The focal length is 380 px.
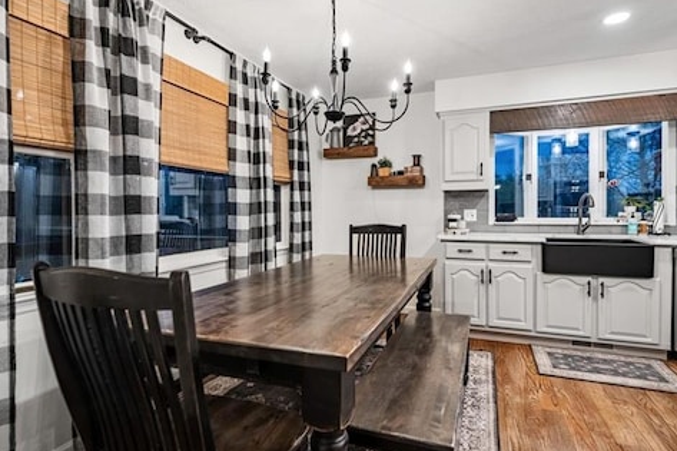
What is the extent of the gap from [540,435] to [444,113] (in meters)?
2.77

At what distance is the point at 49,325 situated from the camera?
3.24ft

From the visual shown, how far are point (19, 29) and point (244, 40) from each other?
1453 mm

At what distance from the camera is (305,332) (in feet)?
3.83

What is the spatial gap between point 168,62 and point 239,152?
0.83m

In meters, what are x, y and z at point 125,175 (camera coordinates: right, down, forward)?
(-1.12, -0.27, 2.05)

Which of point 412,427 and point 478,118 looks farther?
point 478,118

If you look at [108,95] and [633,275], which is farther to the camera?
[633,275]

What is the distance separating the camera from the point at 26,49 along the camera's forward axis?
1697mm

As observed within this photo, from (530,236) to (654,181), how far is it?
4.25ft

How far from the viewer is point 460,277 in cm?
341

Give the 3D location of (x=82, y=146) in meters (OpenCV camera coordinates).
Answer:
(-1.23, -0.38, 1.88)

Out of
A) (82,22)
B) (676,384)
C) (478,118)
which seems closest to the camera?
(82,22)

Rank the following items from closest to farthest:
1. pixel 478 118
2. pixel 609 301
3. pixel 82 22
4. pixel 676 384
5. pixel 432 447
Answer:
pixel 432 447, pixel 82 22, pixel 676 384, pixel 609 301, pixel 478 118

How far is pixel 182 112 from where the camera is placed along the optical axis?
2600mm

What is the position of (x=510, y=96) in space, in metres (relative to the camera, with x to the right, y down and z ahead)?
(1.58, -1.19, 3.36)

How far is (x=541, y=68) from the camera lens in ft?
10.6

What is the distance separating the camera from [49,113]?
179 centimetres

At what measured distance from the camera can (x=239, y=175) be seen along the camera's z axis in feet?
10.2

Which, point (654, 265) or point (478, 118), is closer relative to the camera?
point (654, 265)

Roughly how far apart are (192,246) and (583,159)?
3.57m

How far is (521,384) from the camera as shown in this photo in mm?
2534

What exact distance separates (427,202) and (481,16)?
1.98m
